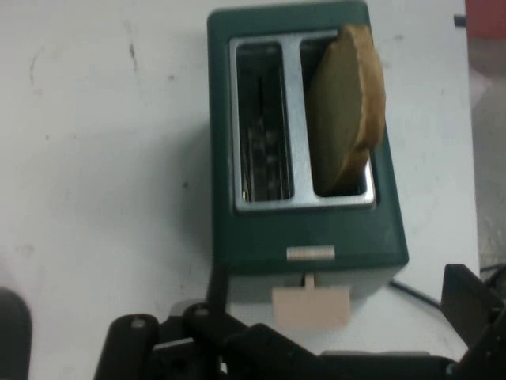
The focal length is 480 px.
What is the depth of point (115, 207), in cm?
49.2
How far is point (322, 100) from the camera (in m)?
0.363
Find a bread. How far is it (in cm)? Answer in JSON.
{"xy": [345, 96], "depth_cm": 31.5}
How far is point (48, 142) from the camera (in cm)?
52.2
